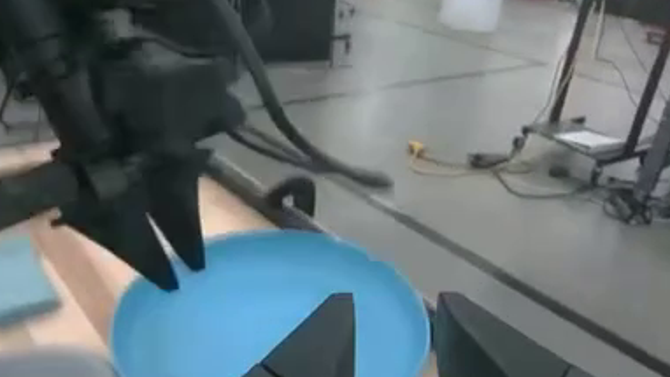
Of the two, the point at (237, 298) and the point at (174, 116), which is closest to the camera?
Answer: the point at (174, 116)
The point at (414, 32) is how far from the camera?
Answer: 220.0 inches
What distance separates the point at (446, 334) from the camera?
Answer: 3.7 inches
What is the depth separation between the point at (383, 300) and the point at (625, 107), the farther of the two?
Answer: 127.0 inches
